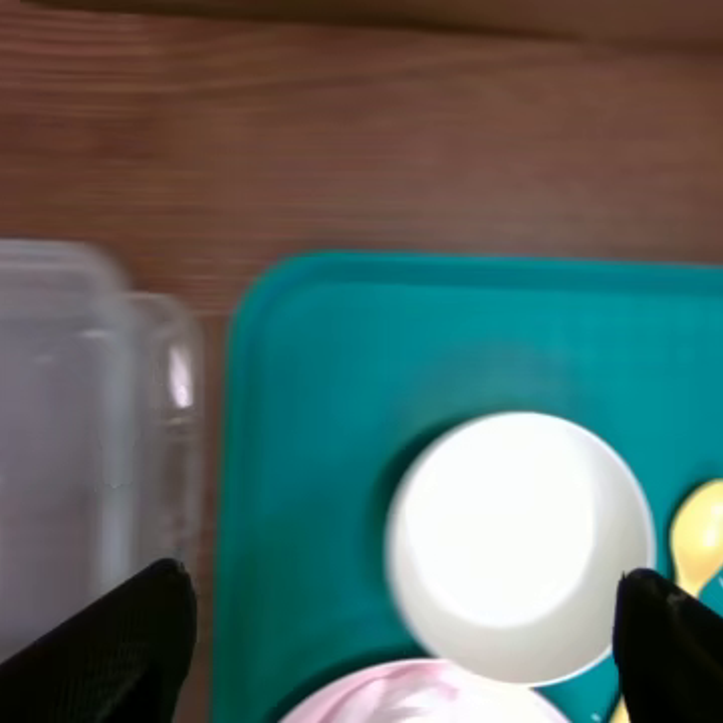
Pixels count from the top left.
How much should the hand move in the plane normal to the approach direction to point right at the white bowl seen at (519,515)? Right: 2.2 inches / down: 5.7 inches.
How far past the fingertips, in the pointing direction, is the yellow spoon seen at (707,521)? 7.7 inches.
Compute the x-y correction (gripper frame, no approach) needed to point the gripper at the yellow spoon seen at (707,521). Right: 6.1 inches / down: 5.9 inches.
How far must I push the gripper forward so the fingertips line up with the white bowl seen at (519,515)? 7.6 inches.
